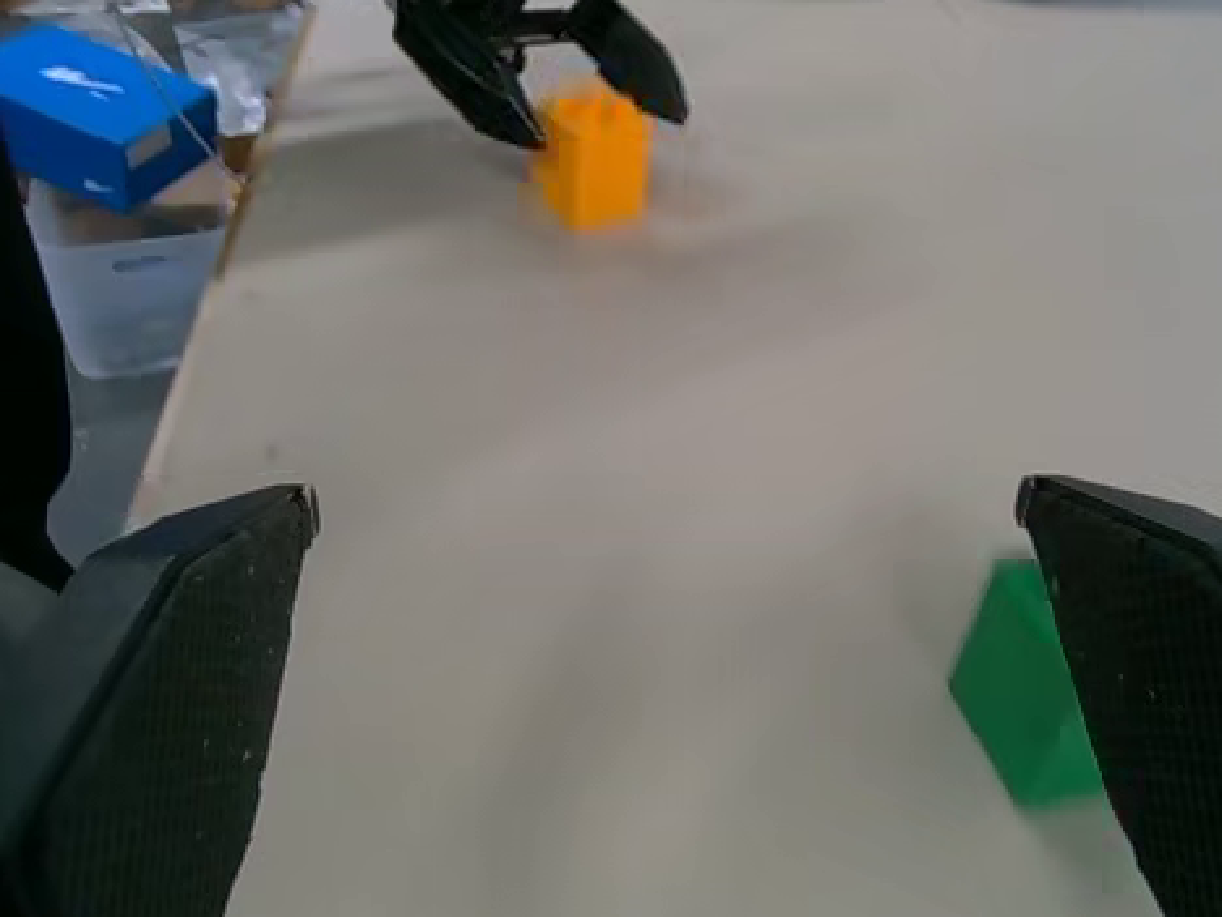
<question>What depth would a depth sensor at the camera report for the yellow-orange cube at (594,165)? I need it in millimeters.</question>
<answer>~386 mm</answer>
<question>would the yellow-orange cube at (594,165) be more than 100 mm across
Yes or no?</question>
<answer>no</answer>
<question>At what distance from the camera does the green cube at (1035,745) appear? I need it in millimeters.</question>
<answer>~187 mm</answer>
